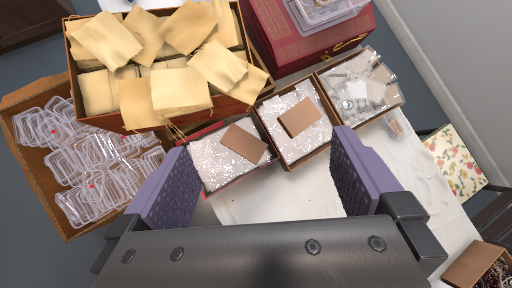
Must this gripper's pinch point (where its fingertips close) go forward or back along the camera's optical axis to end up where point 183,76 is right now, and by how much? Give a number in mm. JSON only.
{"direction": "forward", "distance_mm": 228}

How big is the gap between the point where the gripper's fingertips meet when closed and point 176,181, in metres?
0.054

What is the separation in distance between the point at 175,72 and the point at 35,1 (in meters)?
1.484

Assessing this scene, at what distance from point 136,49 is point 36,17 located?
1.482 m

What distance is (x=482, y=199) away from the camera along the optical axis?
155.2 centimetres

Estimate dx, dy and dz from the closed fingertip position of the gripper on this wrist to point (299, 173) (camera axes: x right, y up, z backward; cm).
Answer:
(13.9, -8.6, -48.3)

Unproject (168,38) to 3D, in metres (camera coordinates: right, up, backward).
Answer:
(-0.172, 0.207, -0.371)

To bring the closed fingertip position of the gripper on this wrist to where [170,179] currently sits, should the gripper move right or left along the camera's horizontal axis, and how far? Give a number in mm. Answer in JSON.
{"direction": "left", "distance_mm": 51}

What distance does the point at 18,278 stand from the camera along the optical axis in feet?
3.639

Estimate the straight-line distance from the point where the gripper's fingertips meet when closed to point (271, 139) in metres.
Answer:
0.435

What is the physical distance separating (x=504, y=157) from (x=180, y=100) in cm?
229.7

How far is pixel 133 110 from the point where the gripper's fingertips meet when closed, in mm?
318

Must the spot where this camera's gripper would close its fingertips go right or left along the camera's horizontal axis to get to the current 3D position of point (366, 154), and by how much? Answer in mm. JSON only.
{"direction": "right", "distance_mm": 50}

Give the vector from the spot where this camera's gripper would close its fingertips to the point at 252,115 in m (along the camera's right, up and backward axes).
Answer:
(-0.013, 0.098, -0.452)

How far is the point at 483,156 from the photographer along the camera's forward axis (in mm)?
1530

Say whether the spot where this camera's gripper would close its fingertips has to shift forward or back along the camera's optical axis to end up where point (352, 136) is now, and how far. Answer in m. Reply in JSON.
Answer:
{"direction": "back", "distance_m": 0.029}

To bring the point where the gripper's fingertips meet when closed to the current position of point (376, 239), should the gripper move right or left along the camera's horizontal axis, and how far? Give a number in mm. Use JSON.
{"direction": "right", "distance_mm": 32}

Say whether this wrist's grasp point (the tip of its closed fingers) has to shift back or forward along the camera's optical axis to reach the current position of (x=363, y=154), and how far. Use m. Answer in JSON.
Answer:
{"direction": "back", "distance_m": 0.041}

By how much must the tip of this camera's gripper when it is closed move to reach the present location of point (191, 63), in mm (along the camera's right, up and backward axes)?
(-126, 164, -232)

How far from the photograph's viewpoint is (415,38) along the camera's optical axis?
1547 mm
